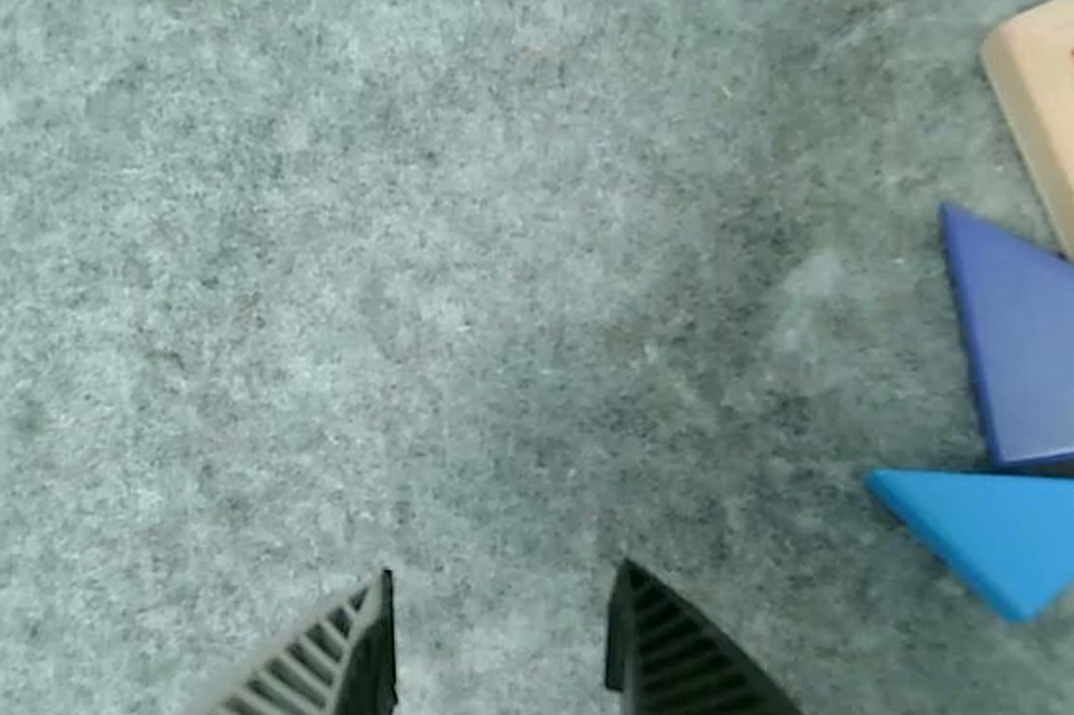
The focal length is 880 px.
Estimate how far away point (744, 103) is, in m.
0.15
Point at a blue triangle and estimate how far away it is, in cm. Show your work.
Location: (1003, 532)
Endpoints: (982, 598), (988, 474)
Size in the image = √((988 - 982)² + (598 - 474)²) = 124 px
Physical size ≈ 1.8 cm
Distance from the camera = focal length × physical size / size in the image = 880 × 1.8 / 124 = 12.8 cm
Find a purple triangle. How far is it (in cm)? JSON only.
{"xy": [1038, 360], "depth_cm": 13.5}
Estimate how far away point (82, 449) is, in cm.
15.8
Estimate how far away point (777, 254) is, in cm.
14.6
